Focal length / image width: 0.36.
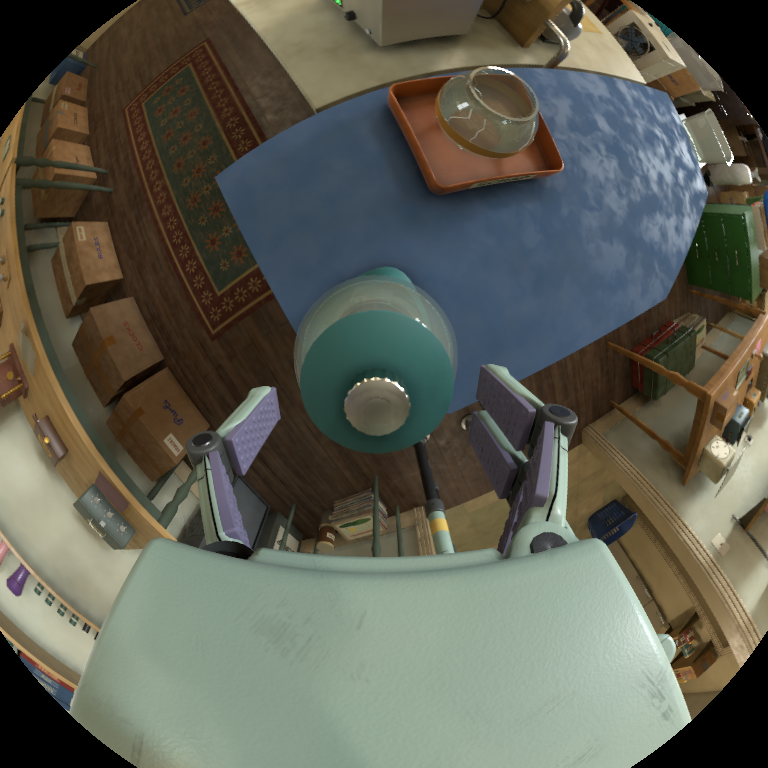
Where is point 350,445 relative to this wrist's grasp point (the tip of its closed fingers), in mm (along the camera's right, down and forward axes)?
(-17, 25, 36)

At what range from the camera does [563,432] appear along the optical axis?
0.077 metres

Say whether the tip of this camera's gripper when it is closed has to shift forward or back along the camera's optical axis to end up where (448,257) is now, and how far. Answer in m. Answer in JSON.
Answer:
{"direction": "forward", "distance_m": 0.197}

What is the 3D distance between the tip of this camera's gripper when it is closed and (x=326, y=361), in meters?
0.038

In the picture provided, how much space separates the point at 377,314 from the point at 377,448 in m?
0.081

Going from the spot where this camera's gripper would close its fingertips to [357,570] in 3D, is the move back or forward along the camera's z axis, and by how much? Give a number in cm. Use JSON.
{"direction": "back", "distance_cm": 9.3}

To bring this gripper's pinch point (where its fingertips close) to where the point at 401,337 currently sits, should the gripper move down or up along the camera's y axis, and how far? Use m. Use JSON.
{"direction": "up", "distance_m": 0.037}

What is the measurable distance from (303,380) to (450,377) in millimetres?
82

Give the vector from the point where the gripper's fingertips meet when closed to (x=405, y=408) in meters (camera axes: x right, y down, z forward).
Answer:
(0.014, -0.001, 0.003)

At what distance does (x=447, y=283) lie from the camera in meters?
0.340

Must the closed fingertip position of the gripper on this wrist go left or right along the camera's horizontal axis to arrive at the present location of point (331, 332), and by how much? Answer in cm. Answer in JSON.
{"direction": "left", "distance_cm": 2.3}

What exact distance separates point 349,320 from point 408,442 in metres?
0.081

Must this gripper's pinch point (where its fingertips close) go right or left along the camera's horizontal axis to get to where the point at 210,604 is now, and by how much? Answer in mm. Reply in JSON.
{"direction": "left", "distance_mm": 20}

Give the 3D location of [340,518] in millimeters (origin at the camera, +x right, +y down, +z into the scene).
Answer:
(-256, 791, 1473)

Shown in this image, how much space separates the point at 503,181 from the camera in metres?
0.269

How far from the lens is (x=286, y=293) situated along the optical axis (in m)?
0.339

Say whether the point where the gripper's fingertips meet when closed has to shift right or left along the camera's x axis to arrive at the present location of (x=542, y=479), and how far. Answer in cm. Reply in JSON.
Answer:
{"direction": "right", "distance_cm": 4.1}

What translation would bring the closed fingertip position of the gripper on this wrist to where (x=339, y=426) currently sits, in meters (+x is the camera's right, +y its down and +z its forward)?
(-0.022, 0.011, 0.026)

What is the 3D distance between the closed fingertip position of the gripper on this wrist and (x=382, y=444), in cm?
4.1

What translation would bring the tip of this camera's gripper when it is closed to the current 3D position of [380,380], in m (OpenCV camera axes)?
(0.002, -0.015, -0.002)
